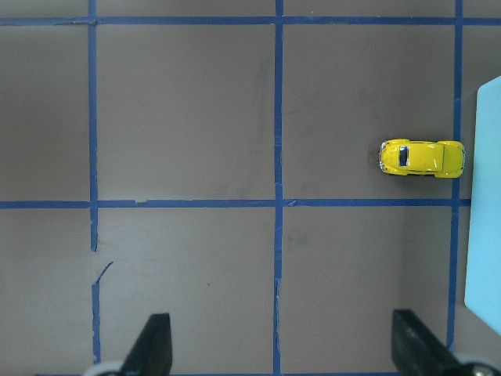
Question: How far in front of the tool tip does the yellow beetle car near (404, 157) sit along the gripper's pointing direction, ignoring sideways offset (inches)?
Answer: About 11.7 inches

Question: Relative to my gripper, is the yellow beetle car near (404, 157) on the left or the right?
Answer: Right

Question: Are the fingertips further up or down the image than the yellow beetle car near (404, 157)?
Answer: Down

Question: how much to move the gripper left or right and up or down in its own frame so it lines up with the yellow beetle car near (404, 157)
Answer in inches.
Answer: Right: 6.9 inches, then up: 2.7 inches

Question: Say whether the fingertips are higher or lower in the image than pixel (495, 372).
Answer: Higher

